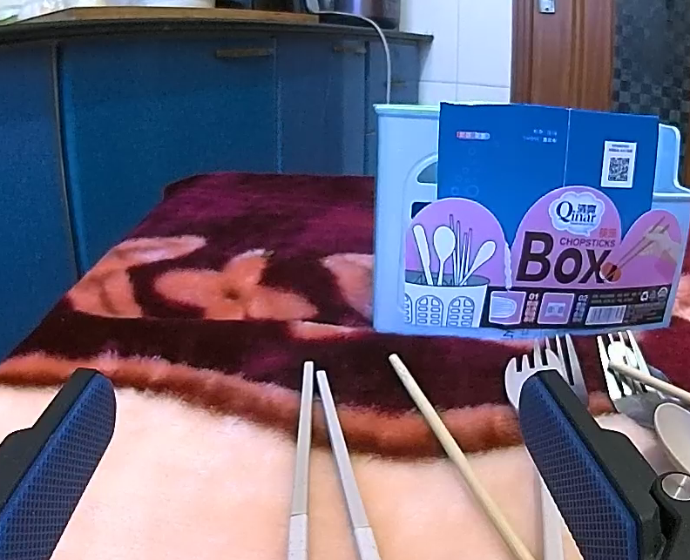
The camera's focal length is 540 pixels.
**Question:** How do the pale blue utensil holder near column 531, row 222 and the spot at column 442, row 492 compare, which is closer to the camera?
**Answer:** The spot at column 442, row 492.

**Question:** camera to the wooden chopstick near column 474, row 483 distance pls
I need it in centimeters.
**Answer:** Approx. 17.8 cm.

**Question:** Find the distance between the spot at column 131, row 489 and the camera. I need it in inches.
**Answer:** Approx. 6.8 in.

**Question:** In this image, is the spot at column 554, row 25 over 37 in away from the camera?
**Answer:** Yes.

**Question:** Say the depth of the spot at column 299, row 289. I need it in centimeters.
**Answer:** Approx. 33.7 cm.

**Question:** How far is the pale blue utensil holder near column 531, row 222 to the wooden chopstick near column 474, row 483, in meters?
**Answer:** Approx. 0.133 m.

